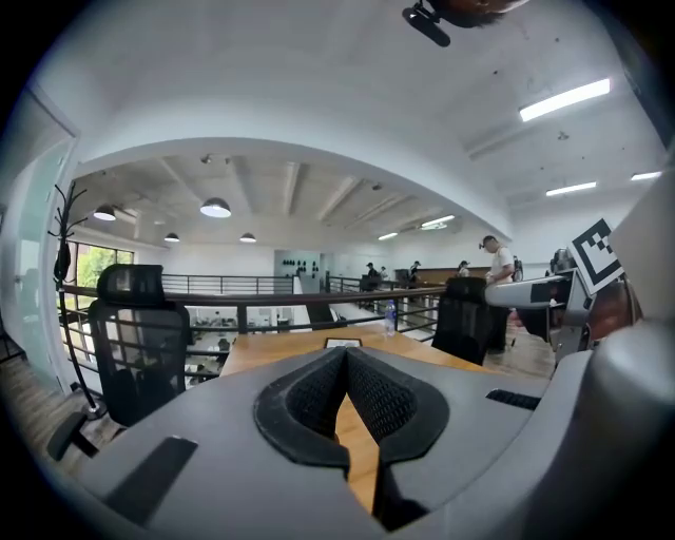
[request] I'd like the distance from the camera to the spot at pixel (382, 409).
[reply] ~7 cm.
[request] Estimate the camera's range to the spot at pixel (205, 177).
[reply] ~299 cm.
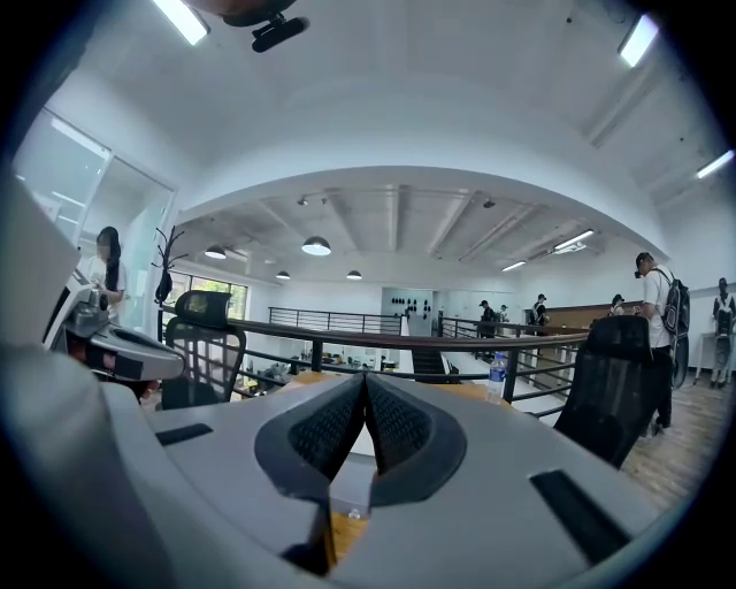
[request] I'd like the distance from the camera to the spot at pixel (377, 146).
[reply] ~113 cm.
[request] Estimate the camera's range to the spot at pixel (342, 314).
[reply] ~655 cm.
